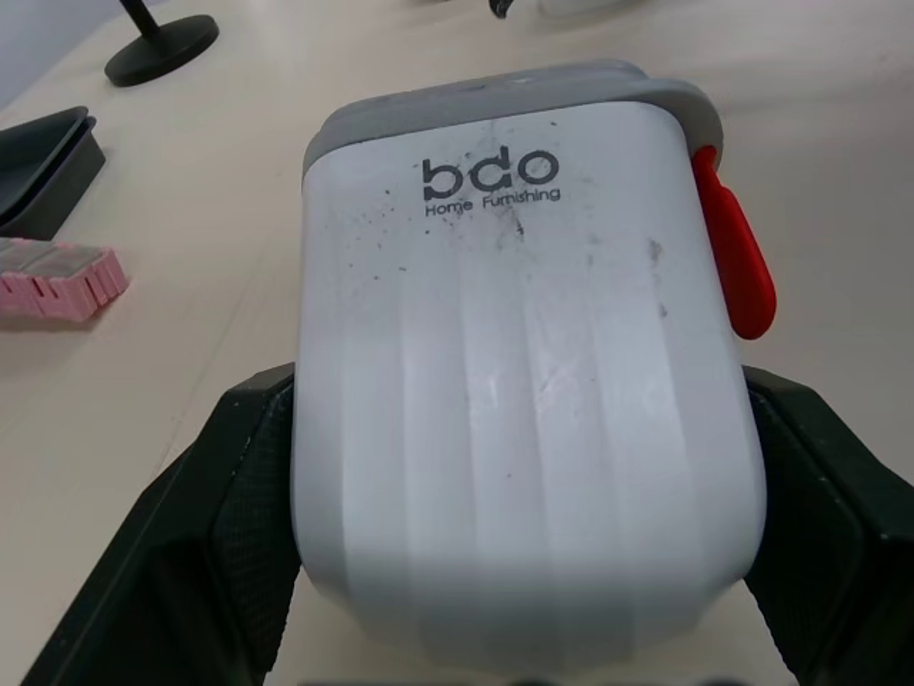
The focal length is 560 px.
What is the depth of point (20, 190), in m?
0.298
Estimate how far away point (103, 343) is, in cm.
23.3
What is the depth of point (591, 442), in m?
0.064
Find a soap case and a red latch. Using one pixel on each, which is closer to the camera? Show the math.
Soap case: at (521, 402), depth ~ 6.7 cm
Red latch: at (731, 257), depth ~ 9.4 cm
Compare the depths: 6.7 < 9.4
Closer: soap case
